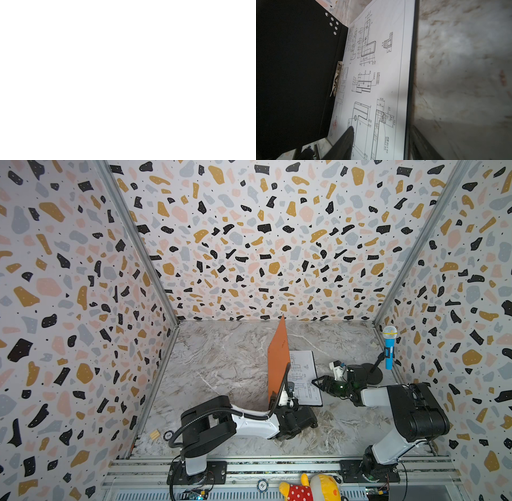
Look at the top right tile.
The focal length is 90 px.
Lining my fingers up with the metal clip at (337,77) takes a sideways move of 128 mm left.
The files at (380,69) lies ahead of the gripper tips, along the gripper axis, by 71 mm.
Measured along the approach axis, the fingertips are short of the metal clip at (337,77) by 175 mm.
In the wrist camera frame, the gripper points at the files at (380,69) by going up.
